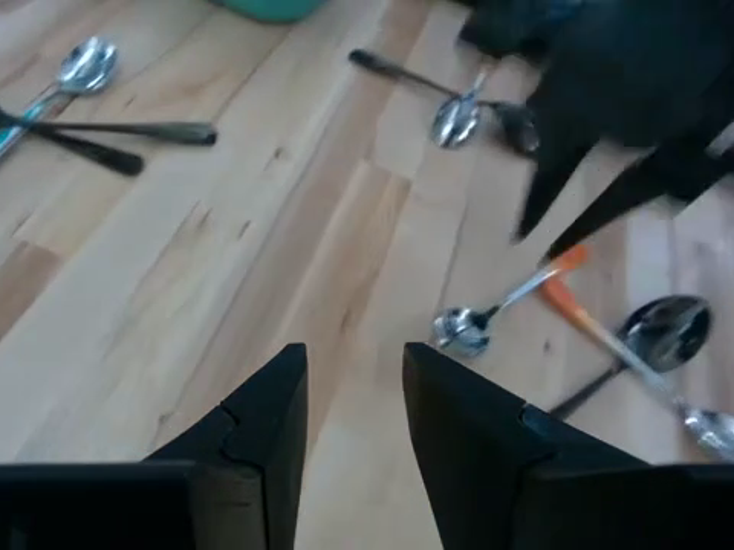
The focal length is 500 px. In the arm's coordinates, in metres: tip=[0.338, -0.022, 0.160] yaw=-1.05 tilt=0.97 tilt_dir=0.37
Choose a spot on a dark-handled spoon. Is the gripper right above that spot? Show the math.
Dark-handled spoon: pixel (664, 330)
Spot straight below the gripper: (259, 505)
Gap right in the image ≈ 0.256 m
Gap up in the image ≈ 0.109 m
Image right, in the arm's axes = (cos(yaw), sin(yaw)) = (cos(-1.05), sin(-1.05)) = (0.498, -0.867)
Image up, in the arm's axes = (-sin(yaw), cos(yaw)) = (0.867, 0.498)
Move = gap right × image right + gap up × image up = 0.256 × (0.498, -0.867) + 0.109 × (0.867, 0.498) = (0.222, -0.168) m
New position = tip + move = (0.338, -0.022) + (0.222, -0.168) = (0.560, -0.190) m
Length of the move = √(0.222² + (-0.168)²) = 0.278 m
Lined up (within 0.02 m)? 0.278 ≥ 0.02, so no
